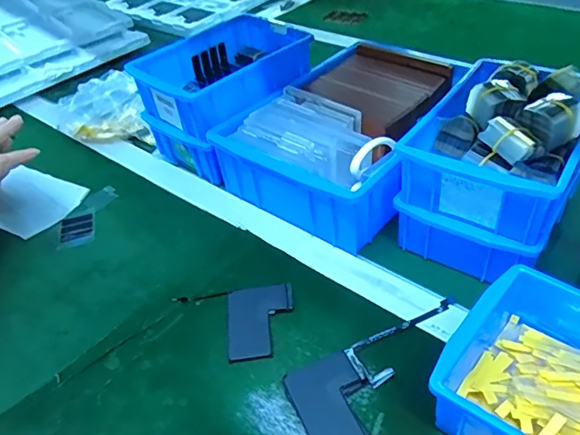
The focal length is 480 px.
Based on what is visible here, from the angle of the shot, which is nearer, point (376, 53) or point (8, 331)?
point (8, 331)

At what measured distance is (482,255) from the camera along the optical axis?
42.0cm

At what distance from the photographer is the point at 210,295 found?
458 millimetres

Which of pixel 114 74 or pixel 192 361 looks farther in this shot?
pixel 114 74

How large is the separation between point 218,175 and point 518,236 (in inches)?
13.45

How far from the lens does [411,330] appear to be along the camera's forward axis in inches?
15.84

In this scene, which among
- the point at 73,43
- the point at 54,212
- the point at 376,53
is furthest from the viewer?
the point at 73,43

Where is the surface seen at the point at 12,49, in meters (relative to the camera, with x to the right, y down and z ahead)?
(-0.572, -0.344, 1.031)

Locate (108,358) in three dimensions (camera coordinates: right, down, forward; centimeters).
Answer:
(-15.7, 12.2, 41.2)

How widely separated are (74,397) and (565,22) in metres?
0.977

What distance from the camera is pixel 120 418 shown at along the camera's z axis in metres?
0.368

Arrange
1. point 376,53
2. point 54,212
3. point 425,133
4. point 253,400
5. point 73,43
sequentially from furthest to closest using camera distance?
point 73,43 → point 376,53 → point 54,212 → point 425,133 → point 253,400

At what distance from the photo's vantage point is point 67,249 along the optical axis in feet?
1.750

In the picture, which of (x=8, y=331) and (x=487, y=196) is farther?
(x=8, y=331)

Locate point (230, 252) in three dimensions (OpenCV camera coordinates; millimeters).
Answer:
(-62, 37, 500)

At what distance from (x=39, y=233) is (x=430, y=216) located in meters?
0.437

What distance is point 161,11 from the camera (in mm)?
1138

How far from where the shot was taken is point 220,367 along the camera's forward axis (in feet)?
1.294

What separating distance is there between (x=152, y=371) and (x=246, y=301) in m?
0.101

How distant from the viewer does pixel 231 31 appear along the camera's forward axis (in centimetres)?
67.9

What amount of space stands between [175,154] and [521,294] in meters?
0.447

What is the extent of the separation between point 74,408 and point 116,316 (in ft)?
0.300

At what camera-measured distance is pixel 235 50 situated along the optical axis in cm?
69.1
